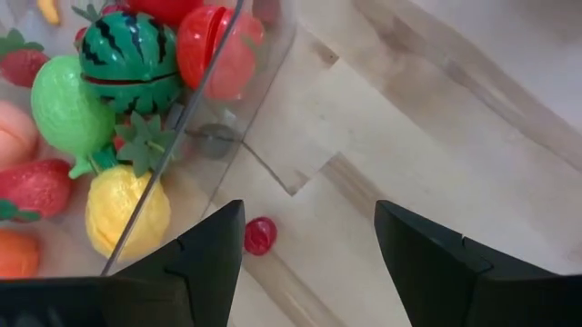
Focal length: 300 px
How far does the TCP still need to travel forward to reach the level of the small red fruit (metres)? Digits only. 0.058
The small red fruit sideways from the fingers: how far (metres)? left: 0.028
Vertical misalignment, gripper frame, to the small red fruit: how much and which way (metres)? down: 0.050
